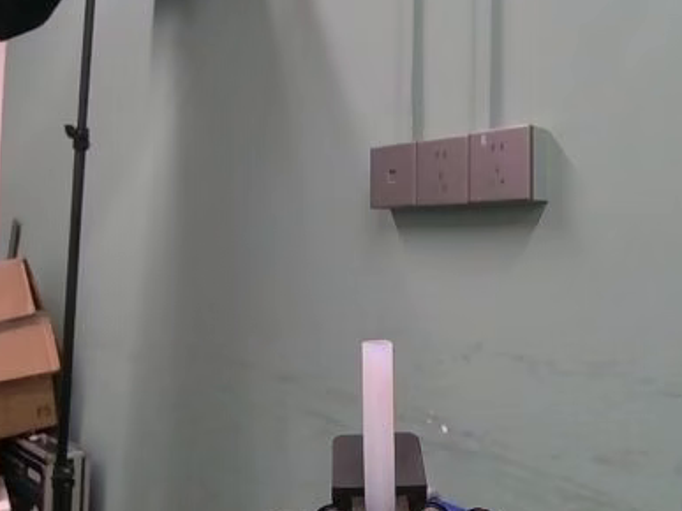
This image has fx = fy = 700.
farthest of the spot at pixel (212, 203) and the spot at pixel (314, 323) = the spot at pixel (212, 203)
farther target (the spot at pixel (25, 316), the spot at pixel (288, 286)) = the spot at pixel (25, 316)
camera depth of the spot at pixel (69, 110) = 196cm
